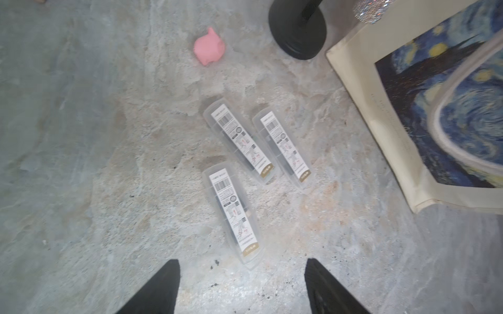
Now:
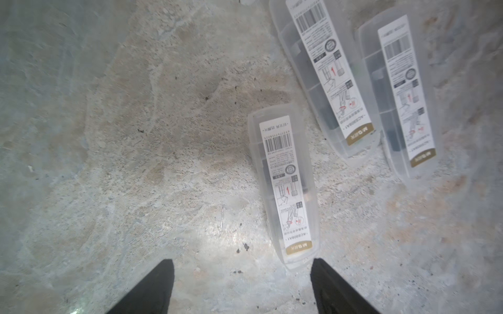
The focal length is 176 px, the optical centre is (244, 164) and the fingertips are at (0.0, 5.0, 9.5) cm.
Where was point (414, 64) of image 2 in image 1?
[283, 131]
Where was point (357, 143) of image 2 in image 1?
[268, 175]
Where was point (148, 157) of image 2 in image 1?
[138, 213]
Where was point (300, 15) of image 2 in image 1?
[219, 119]
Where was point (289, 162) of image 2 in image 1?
[232, 194]
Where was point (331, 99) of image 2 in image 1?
[246, 155]
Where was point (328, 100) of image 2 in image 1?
[245, 156]
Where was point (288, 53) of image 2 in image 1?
[218, 135]
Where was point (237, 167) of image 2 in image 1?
[200, 206]
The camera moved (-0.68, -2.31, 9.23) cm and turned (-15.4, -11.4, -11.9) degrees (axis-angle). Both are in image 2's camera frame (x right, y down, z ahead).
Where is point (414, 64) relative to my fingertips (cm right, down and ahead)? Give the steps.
Match in image 1: (283, 131)
Lens distortion: small
Corrected for the turn = (283, 131) rotated by (15.4, 11.4, 11.9) degrees = (340, 88)
Parallax in x = 340 - 414 = -74 px
Pixels from centre = 340 - 244 = 96 px
Depth = (focal length * move right - pixels from centre * move ahead) / parallax = (176 * (-0.68) - 96 * 9.23) / (-74) = (-119.68 - 886.08) / (-74) = -1005.76 / (-74) = 13.6 cm
Right of the camera ~ 13.2 cm
Down from the camera ~ -7.3 cm
Offset = (right, down, depth) - fingertips = (13.2, -7.3, 13.6) - (0.0, 5.0, 9.5) = (13.2, -12.3, 4.1) cm
Between the fingers? no
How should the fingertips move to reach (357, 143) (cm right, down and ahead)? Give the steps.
Match in image 1: (268, 175)
Lens distortion: small
Corrected for the turn = (268, 175) rotated by (15.4, 11.4, 11.9) degrees = (308, 136)
Parallax in x = 308 - 357 = -49 px
Pixels from centre = 308 - 244 = 64 px
Depth = (focal length * move right - pixels from centre * move ahead) / parallax = (176 * (-0.68) - 64 * 9.23) / (-49) = (-119.68 - 590.72) / (-49) = -710.4 / (-49) = 14.5 cm
Right of the camera = (x - centre x) * depth / focal length = (357 - 244) * 14.5 / 176 = 9.3 cm
Down from the camera = (y - centre y) * depth / focal length = (143 - 164) * 14.5 / 176 = -1.7 cm
Offset = (right, down, depth) - fingertips = (9.3, -1.7, 14.5) - (0.0, 5.0, 9.5) = (9.3, -6.7, 5.0) cm
Between the fingers? no
